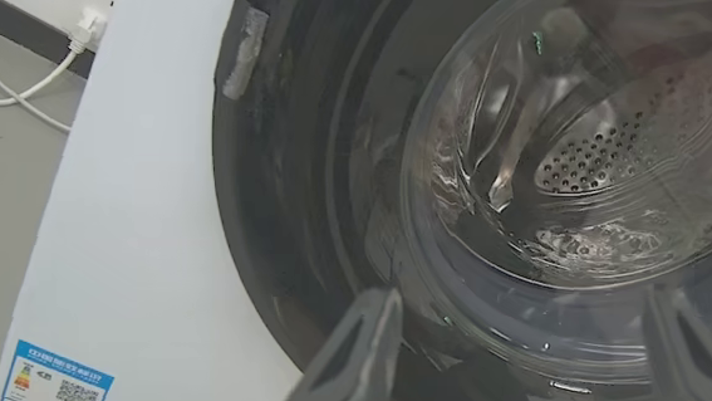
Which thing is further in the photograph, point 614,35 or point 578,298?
point 578,298

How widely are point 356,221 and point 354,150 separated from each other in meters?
0.049

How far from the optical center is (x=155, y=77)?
1.289 ft

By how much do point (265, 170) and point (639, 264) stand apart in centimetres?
28.3

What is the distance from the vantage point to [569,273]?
45.9cm

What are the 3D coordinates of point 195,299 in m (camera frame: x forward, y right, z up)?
(0.477, -0.110, -0.072)

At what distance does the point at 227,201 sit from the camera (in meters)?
0.388

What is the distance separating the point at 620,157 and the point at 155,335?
365mm

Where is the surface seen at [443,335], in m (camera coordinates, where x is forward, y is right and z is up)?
(0.435, 0.061, -0.095)

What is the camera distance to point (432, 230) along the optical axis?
428mm

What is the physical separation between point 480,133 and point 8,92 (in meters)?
0.807

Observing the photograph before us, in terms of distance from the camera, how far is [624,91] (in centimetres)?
38.3

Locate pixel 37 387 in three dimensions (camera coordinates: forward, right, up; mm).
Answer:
(552, -247, -150)

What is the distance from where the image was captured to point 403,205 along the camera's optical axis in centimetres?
40.7

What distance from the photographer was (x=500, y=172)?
1.399ft

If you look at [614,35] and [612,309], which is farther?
[612,309]

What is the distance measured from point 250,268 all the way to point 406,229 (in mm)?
99

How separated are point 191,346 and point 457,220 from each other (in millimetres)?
224

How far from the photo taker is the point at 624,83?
380 mm

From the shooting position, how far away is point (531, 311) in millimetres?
457
